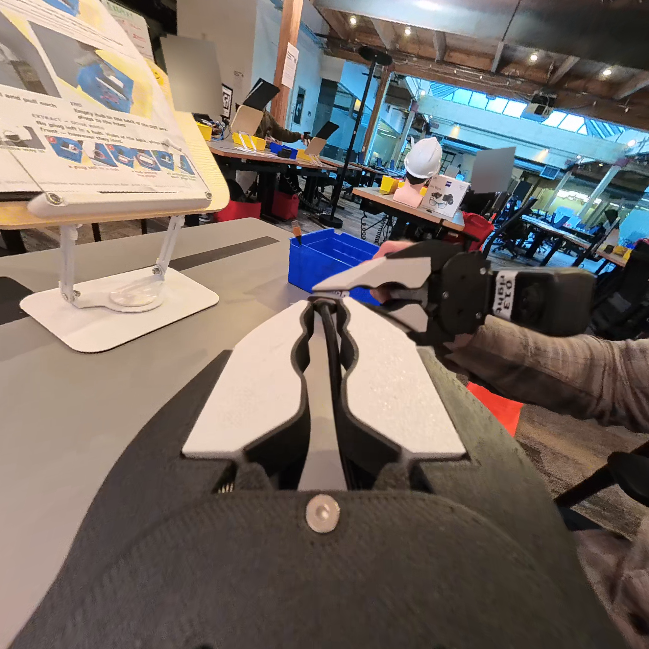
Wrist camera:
how much behind the grey table at (105, 404) is the orange-collared plug at (296, 230)
A: 502 millimeters
B: 248 millimeters
C: 352 millimeters
-> B
The white stand at (119, 302) and the blue bin at (323, 260): how much farther off is the second one?
A: 66 millimeters
B: 142 millimeters
C: 303 millimeters
-> B
i need the depth for the spot at (624, 17)
A: 2635 millimeters
B: 1583 millimeters
-> A
The spot at (39, 244) vs the spot at (75, 158): is the first one farther from the camera?
A: No
B: Yes
-> B
What's the straight distance from the orange-collared plug at (296, 230) over to the grey table at (105, 404)?
A: 86 millimeters
B: 40 millimeters
C: 411 millimeters
D: 188 millimeters
-> C
I need to know which of the spot at (438, 178) and the spot at (247, 242) is farther from the camera.
A: the spot at (438, 178)
B: the spot at (247, 242)
-> A
Please tell me the depth of the spot at (235, 363) as seen from the camera.
A: 88 millimeters
B: 51 millimeters
-> A
I'd like the distance from the camera to the spot at (33, 243).
A: 2541 millimeters
B: 1711 millimeters
-> B
